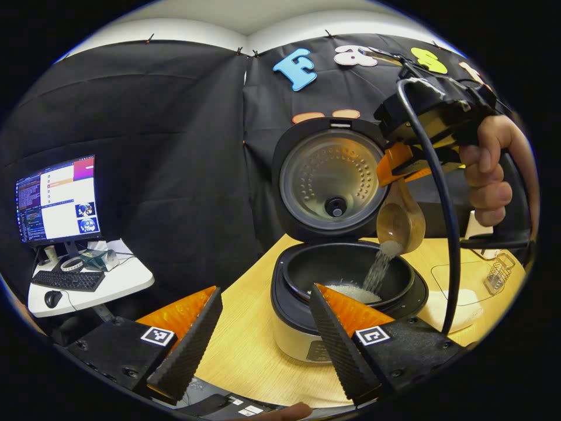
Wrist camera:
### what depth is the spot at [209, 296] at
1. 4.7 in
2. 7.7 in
1.

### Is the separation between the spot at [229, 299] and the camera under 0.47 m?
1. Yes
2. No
1.

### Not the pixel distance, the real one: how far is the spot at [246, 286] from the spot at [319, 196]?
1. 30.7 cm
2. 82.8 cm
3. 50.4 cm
1.

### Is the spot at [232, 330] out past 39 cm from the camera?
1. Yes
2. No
2.

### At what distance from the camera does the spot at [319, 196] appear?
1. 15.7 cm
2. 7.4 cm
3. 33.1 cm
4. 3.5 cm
3.

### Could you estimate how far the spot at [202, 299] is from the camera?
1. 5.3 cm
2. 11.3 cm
2.

